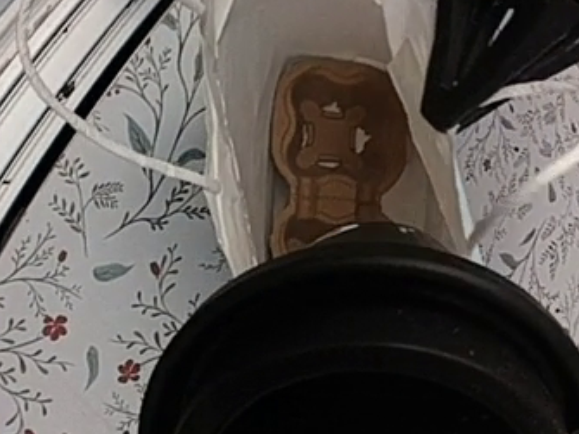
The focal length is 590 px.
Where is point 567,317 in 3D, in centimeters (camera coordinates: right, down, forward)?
(35.9, 13.6, 70.2)

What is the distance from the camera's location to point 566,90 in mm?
732

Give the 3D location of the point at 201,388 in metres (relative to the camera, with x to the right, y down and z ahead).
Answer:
(-0.013, 0.026, 0.085)

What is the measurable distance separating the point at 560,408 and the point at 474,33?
0.542 ft

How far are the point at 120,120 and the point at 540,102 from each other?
53.6 cm

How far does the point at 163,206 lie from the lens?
0.434 metres

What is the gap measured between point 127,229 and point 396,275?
0.357 meters

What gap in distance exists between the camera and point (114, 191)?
0.415m

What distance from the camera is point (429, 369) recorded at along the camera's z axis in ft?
0.249

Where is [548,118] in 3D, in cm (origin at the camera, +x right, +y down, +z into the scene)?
(33.9, -12.8, 71.2)

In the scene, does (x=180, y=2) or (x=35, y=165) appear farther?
(x=180, y=2)

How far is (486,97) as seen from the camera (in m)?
0.212

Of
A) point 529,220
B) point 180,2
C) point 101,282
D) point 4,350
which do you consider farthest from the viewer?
point 529,220

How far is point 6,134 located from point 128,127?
0.303ft

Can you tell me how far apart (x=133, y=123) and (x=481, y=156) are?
1.270 feet

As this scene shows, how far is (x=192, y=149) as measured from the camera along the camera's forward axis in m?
0.450

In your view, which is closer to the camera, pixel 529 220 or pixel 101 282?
pixel 101 282

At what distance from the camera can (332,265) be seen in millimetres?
89

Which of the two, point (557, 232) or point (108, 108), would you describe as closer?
point (108, 108)

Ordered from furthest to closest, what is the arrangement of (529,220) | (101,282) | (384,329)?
1. (529,220)
2. (101,282)
3. (384,329)

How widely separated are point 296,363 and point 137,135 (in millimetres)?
374

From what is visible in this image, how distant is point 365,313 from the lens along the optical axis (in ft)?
0.277

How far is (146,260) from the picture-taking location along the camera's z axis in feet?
1.393
